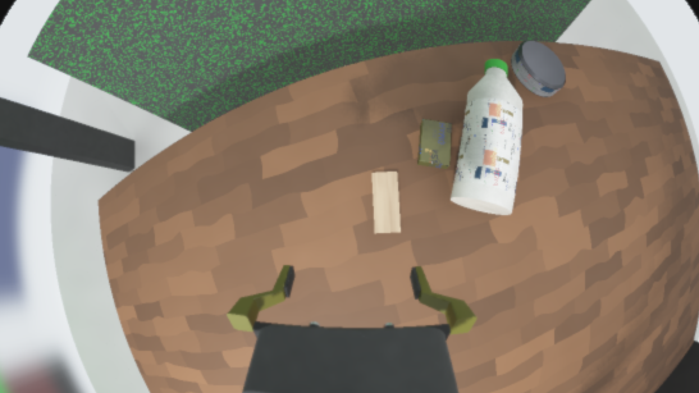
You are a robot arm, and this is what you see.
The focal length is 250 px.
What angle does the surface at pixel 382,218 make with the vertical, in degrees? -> Around 90 deg
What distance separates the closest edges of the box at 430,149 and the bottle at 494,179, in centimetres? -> Around 0.8 centimetres
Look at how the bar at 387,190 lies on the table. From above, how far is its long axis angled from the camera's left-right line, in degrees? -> Around 87 deg
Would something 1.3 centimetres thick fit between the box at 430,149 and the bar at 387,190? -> Yes
